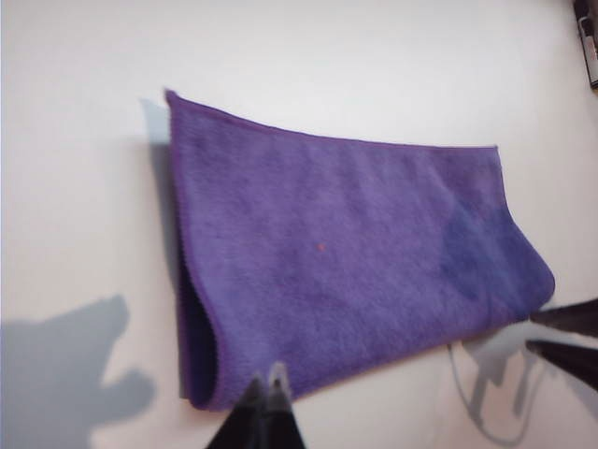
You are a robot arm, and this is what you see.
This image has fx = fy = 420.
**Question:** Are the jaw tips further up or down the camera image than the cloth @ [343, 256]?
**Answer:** down

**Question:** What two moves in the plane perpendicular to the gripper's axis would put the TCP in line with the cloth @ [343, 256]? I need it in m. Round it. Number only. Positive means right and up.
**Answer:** (0.03, -0.06)

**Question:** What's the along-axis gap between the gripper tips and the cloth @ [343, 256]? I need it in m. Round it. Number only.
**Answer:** 0.16

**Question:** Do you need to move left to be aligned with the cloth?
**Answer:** nope

